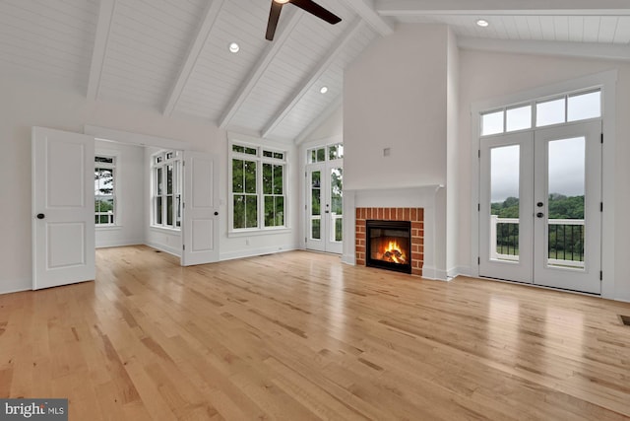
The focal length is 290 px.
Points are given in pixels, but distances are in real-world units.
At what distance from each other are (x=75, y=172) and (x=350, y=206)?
4330 millimetres

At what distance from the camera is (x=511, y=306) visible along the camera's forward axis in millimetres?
3188

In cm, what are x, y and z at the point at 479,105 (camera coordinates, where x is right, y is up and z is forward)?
(249, 158, 441)

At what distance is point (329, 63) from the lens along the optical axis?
514cm

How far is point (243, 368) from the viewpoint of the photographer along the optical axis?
1.97 meters

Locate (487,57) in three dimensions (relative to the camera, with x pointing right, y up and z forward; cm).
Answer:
(257, 227, 435)

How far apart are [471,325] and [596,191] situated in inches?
97.3

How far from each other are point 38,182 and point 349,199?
4.61 meters

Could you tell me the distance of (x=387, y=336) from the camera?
2432mm

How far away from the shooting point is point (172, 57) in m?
4.38

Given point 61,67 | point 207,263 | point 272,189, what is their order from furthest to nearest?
point 272,189
point 207,263
point 61,67

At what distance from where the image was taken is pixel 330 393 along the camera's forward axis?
169 cm

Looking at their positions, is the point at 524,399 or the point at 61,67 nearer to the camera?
the point at 524,399

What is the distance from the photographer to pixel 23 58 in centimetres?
374

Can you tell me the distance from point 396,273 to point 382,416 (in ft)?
11.0

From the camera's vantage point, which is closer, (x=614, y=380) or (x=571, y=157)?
(x=614, y=380)

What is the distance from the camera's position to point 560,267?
378 cm

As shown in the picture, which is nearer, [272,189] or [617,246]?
[617,246]

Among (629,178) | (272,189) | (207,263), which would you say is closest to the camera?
(629,178)

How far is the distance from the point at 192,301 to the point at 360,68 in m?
4.64

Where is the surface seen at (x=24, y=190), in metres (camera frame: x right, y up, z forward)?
(-3.93, 0.27, 3.94)

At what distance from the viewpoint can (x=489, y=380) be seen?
6.00 ft

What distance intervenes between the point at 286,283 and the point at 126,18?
13.1 ft
